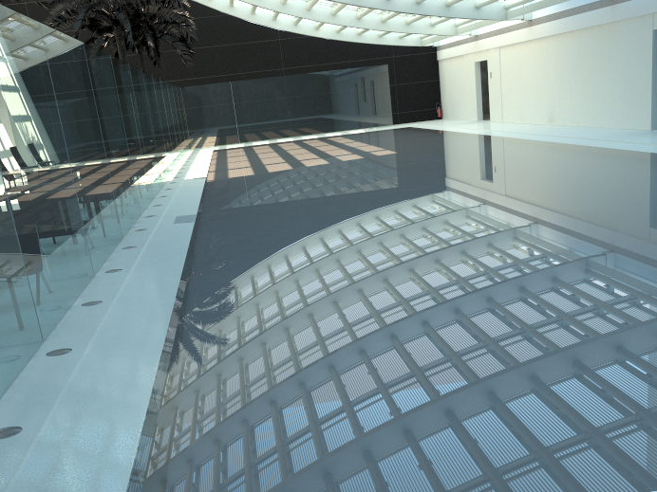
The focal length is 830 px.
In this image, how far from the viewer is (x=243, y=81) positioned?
3846 cm

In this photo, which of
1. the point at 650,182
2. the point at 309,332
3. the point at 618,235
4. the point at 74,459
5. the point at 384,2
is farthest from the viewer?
the point at 384,2

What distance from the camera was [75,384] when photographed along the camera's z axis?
561cm

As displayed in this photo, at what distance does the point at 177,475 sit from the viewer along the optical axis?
13.1 feet

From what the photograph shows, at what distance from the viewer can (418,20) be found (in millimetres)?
32086

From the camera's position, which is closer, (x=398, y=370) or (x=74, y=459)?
(x=74, y=459)

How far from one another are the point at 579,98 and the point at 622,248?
18.0 metres

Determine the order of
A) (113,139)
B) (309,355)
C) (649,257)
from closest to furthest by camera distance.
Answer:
(309,355)
(649,257)
(113,139)

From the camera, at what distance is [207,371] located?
5646mm

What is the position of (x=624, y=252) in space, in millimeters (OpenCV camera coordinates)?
(2785, 62, 7831)

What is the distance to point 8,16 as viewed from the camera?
7790 millimetres

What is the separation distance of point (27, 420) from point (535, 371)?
3073 mm

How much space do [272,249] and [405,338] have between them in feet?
15.1

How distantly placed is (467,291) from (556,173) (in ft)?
26.9

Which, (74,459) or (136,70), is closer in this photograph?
(74,459)

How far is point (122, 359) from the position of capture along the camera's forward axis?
20.1 feet

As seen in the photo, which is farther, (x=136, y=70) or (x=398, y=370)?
(x=136, y=70)

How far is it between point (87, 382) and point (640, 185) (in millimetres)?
9084

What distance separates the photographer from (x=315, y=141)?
34476mm

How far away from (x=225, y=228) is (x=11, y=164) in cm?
571

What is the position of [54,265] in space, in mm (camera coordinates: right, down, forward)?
(-2490, 194, 7707)

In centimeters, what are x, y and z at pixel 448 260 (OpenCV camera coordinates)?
(121, 15, 842)

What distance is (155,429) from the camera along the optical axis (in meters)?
4.65
